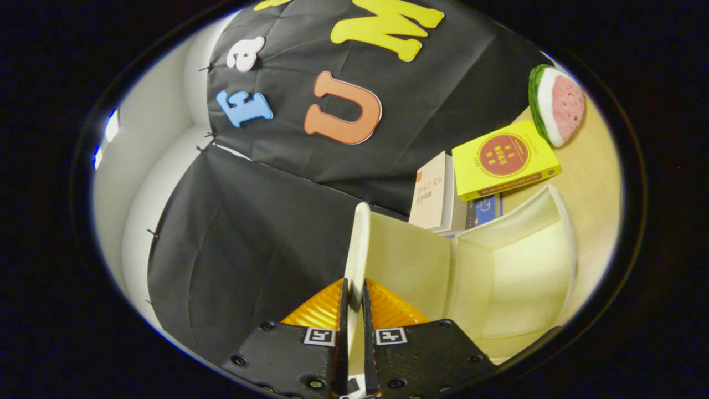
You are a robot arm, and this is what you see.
Which sits further from the lens, the surface at <437, 140> or the surface at <353, 134>? Answer: the surface at <353, 134>
Which sits further from the lens, the surface at <220, 196> or the surface at <251, 318>? Answer: the surface at <220, 196>
Which sits further from the lens, the surface at <307, 81> or the surface at <250, 140>? Answer: the surface at <250, 140>
Please tell me the depth of the surface at <487, 172> as seen from the camera. Answer: approx. 0.351 m
How far is the surface at <250, 140> located from the surface at <353, 134>? Answer: approx. 0.690 m
